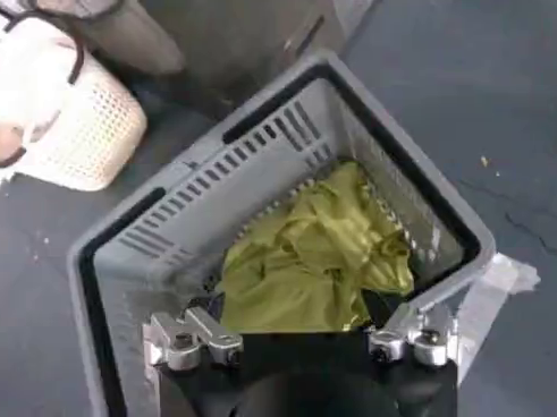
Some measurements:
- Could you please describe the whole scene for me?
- A grey plastic basket with dark handles sits on the floor with a yellow-green cloth inside it. A black gripper with metal joints reaches in from the bottom of the view. A white perforated basket stands at the upper left, and a strip of pale tape is on the right.
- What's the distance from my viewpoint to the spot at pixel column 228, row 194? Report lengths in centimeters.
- 47.0 centimetres
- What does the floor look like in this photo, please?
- The floor is a dark blue-grey surface with a few small specks and marks on it.
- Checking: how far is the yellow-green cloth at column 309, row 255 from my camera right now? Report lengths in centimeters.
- 44.1 centimetres
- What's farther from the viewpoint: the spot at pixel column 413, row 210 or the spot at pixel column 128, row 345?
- The spot at pixel column 128, row 345
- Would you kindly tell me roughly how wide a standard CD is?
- A standard CD is about 12 centimetres in diameter.
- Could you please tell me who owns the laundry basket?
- Sorry, the photo can't show that.
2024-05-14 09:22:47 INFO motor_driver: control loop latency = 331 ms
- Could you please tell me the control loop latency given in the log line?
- The logged control loop latency is 331 ms.
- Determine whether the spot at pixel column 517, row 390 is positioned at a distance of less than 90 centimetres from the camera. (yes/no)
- Yes
